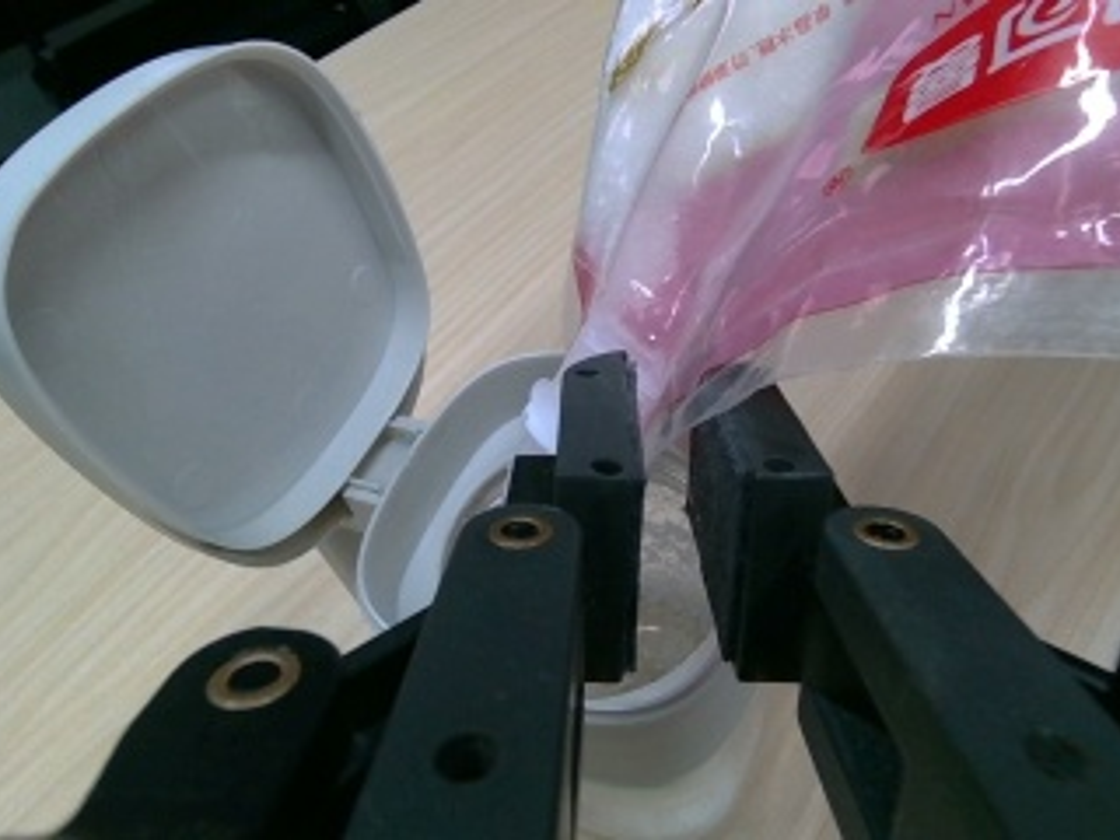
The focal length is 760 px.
Does the lid at <190, 288> fit in 10 cm of space side to side? Answer yes or no. Answer: yes
I'd like the distance from the camera to the lid at <190, 288>. [centimetres] Answer: Close to 12.1 cm.
